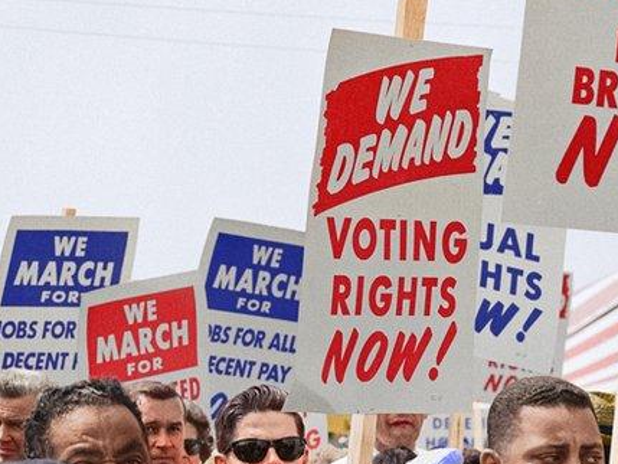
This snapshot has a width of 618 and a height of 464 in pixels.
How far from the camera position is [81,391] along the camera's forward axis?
4983mm

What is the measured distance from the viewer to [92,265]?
1335 centimetres

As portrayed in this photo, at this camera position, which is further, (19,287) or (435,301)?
(19,287)

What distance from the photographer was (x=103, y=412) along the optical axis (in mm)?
4914

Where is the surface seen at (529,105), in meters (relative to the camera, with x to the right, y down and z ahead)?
(0.70, -0.40, 5.85)

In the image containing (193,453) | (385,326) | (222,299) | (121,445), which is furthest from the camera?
(222,299)

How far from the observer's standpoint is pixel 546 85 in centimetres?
587

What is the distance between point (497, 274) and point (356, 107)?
9.36 feet

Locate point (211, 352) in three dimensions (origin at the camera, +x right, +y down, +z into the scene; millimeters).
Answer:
(-677, 832, 12464)

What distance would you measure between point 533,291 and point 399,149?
2.81 meters

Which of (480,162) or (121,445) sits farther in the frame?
(480,162)

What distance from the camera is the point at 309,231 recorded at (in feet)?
26.2

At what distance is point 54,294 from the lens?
1319 centimetres

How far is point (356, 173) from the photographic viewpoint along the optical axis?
814 centimetres

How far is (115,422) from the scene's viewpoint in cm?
491

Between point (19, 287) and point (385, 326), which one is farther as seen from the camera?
point (19, 287)

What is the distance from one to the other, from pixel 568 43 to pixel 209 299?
22.6 feet

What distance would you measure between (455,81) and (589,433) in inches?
124

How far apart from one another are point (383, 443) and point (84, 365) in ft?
6.35

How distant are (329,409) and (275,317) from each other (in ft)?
16.8

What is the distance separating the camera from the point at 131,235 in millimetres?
13609

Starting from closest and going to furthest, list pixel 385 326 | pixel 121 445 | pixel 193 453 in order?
pixel 121 445, pixel 385 326, pixel 193 453

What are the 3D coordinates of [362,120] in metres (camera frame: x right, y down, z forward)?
(0.24, -0.51, 8.23)
